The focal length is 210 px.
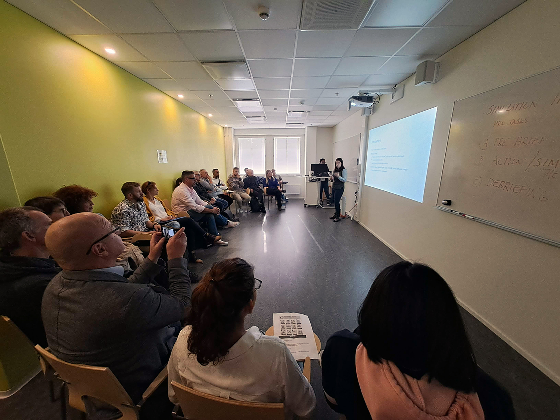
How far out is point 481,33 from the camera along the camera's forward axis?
6.57ft

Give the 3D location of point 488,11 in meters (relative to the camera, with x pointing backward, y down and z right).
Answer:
(-1.76, -1.68, 1.77)

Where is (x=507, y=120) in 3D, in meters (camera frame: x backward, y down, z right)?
(-1.75, -0.76, 1.92)

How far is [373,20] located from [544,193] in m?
1.99

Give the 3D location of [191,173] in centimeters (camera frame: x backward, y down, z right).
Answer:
(-390, -69, -166)

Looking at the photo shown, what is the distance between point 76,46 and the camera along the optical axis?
89.7 inches

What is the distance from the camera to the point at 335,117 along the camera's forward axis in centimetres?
628

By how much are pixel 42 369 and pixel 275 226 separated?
161 inches

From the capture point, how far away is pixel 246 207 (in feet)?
22.4

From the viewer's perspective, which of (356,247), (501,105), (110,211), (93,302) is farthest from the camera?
(356,247)

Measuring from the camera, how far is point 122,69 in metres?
2.96

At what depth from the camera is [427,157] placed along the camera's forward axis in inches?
108

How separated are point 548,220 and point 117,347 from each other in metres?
2.74

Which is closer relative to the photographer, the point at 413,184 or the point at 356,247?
the point at 413,184

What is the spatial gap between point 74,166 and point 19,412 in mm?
2093

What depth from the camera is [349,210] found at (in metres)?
6.07

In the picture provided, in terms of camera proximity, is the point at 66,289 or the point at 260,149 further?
the point at 260,149

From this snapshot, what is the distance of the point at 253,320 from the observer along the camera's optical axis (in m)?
2.02

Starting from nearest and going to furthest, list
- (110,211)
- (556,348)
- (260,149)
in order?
(556,348)
(110,211)
(260,149)

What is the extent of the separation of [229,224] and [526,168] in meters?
4.64

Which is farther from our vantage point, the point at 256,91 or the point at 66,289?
the point at 256,91

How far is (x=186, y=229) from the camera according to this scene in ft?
11.0

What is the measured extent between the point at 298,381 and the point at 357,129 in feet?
18.8
